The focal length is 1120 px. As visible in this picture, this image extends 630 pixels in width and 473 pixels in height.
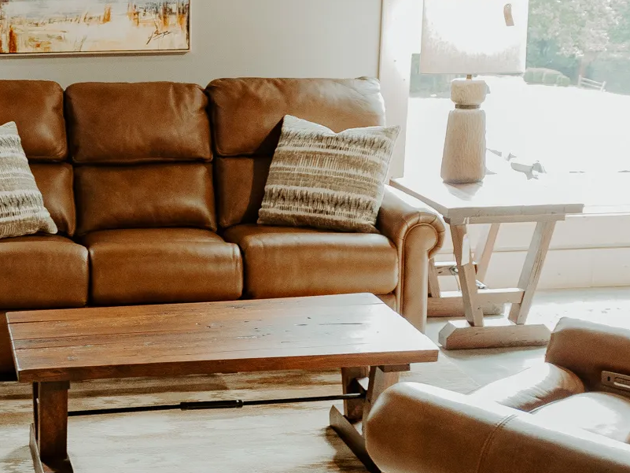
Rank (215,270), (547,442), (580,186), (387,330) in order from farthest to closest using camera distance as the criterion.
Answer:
(580,186) > (215,270) > (387,330) > (547,442)

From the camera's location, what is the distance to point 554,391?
2779mm

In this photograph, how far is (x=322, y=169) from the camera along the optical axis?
4.31 meters

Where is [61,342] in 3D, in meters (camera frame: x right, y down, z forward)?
(-0.69, 0.29, 3.00)

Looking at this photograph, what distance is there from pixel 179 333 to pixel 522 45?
2.26 metres

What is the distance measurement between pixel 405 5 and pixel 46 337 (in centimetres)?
263

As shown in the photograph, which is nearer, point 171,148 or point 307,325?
point 307,325

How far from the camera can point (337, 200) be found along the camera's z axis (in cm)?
426

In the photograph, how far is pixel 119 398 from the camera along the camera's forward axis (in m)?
3.77

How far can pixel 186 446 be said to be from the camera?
3.42 metres

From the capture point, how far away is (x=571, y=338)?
289 centimetres

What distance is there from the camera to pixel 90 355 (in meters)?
2.89

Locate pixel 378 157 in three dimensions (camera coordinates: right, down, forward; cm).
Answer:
(23, -30, 434)

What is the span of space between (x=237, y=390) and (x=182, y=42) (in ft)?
5.33

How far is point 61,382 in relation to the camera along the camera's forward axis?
297cm

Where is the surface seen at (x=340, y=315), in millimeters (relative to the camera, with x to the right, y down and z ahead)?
(71, 235, 3347)

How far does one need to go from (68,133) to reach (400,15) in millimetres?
1590

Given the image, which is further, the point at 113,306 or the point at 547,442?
the point at 113,306

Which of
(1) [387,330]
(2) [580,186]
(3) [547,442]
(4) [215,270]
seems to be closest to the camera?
(3) [547,442]

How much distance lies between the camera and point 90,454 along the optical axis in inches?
130

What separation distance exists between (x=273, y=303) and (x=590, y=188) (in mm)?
2652

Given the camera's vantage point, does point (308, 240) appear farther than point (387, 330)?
Yes

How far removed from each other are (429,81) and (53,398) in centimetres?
285
